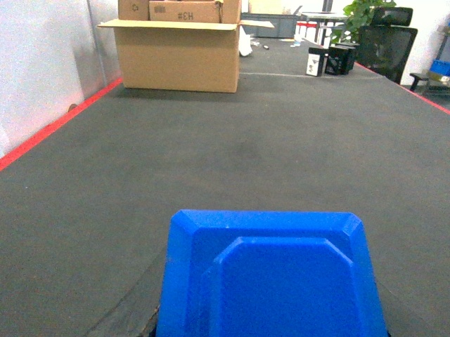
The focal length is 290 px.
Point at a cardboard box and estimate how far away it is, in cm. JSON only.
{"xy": [169, 14], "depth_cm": 102.8}
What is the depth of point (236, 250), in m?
0.061
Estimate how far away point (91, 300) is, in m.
0.356
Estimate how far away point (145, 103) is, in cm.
100.7
